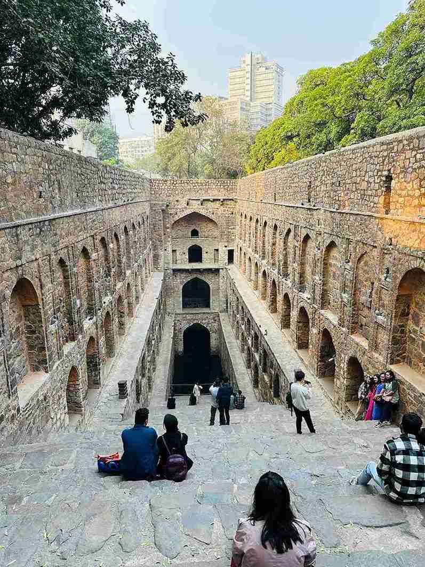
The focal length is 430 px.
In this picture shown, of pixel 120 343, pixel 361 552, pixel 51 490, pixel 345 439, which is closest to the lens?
pixel 361 552

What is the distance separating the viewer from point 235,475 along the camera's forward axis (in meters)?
5.38

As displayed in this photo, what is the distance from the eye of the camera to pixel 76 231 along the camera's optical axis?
9.59 m

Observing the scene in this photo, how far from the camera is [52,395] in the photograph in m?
7.72

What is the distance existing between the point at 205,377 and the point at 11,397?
1966 centimetres

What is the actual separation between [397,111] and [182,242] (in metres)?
15.3

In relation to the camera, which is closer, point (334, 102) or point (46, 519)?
point (46, 519)

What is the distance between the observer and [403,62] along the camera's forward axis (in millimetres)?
15570

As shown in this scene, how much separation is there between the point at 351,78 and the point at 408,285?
14.5m

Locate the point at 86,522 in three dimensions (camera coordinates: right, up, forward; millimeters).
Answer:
(-1215, -2310, 4191)

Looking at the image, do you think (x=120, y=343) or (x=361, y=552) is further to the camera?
(x=120, y=343)

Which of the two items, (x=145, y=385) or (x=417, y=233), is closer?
(x=417, y=233)

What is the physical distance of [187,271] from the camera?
27.3 m

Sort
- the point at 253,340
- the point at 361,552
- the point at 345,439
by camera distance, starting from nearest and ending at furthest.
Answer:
1. the point at 361,552
2. the point at 345,439
3. the point at 253,340

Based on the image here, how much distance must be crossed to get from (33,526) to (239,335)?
60.0 feet

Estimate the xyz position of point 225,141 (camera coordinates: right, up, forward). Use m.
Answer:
(1.08, 12.03, 36.75)

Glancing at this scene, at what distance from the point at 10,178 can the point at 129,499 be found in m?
4.73

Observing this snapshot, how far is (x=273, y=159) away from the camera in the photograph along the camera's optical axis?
94.8 ft

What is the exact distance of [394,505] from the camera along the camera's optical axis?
4355mm

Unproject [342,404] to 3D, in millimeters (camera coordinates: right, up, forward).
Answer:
(2933, -2734, 9781)

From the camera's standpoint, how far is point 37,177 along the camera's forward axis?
7406mm

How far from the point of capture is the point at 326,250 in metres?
10.8

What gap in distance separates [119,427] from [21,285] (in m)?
3.81
